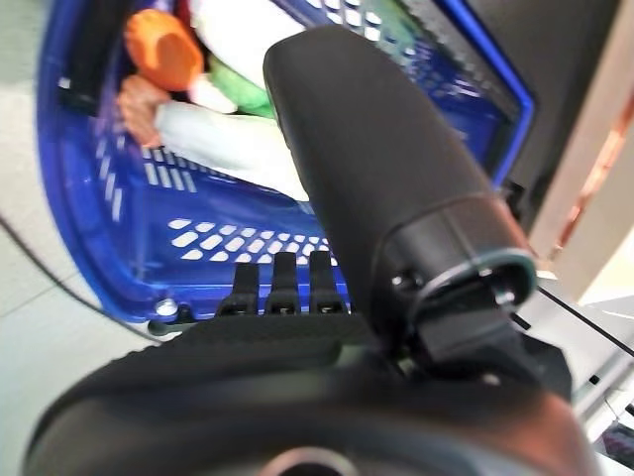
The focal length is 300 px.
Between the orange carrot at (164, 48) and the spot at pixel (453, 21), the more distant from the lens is the orange carrot at (164, 48).
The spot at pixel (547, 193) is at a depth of 44.9 cm.
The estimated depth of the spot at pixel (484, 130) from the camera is 39.2 cm.
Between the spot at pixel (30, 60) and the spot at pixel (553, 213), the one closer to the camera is the spot at pixel (30, 60).
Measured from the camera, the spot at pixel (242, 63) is 30.3 cm away.
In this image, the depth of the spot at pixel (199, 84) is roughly 37.5 cm.
